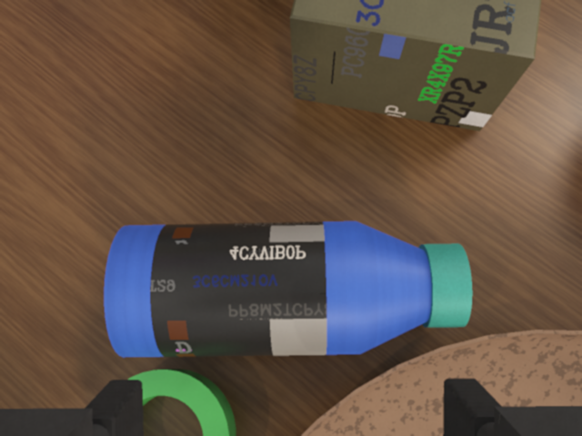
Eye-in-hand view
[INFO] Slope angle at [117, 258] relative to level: 18°
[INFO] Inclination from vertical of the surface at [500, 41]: 90°
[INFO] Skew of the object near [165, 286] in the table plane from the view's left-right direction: 1°
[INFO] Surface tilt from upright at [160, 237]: 49°
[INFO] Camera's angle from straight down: 15°
